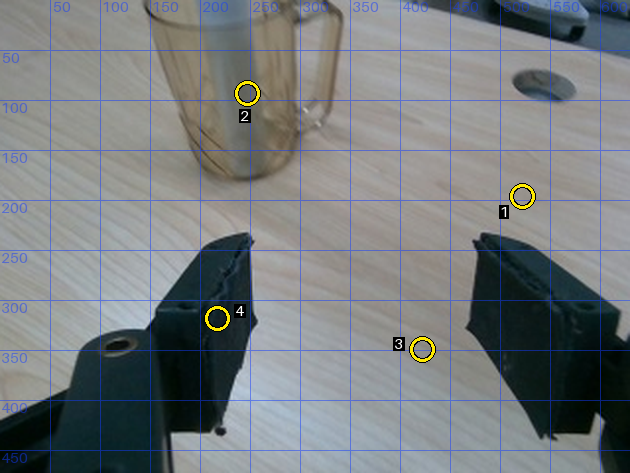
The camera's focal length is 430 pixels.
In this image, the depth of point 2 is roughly 23.3 cm.
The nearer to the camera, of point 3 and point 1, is point 3.
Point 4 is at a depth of 7.7 cm.
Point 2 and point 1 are 17.8 cm apart.
